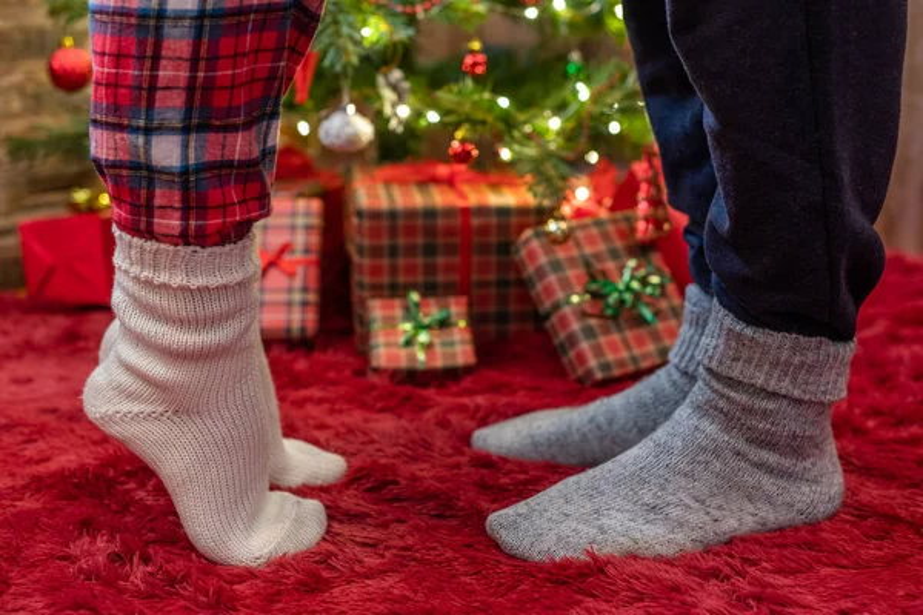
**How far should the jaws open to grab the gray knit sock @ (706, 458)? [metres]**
Around 0.110 m across.

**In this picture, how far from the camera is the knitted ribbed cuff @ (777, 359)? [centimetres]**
The knitted ribbed cuff @ (777, 359) sits about 116.3 cm away.

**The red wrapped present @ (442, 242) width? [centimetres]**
Probably around 22.9 cm.

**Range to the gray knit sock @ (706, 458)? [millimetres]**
Estimated at 1203 mm.

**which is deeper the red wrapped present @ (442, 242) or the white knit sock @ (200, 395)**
The red wrapped present, I'd say.

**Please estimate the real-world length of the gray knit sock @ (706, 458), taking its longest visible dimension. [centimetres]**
29.3 cm end to end.

